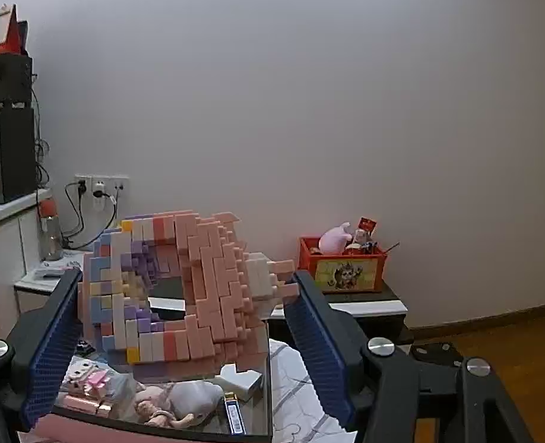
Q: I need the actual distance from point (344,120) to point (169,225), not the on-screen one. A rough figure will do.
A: 146 cm
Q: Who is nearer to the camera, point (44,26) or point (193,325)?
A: Point (193,325)
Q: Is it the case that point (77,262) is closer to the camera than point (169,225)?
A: No
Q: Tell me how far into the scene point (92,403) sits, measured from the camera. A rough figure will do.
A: 31 cm
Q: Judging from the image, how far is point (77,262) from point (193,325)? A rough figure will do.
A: 144 cm
